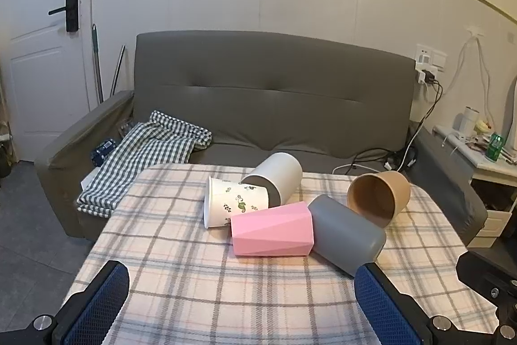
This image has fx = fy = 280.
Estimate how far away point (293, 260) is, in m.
0.340
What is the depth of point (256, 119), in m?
1.041
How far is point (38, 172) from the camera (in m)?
0.681
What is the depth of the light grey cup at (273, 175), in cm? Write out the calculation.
Actual size ≈ 6.6 cm
Endpoints: (261, 163), (292, 194)
Apparent size = √((292 - 261)² + (194 - 163)²) = 44 px
Distance = focal length × actual size / apparent size = 280 × 6.6 / 44 = 42.0 cm
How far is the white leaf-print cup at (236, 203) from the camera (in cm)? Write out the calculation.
Actual size ≈ 8.5 cm
Endpoints: (204, 203), (268, 203)
Apparent size = 268 - 204 = 64 px
Distance = focal length × actual size / apparent size = 280 × 8.5 / 64 = 37.2 cm
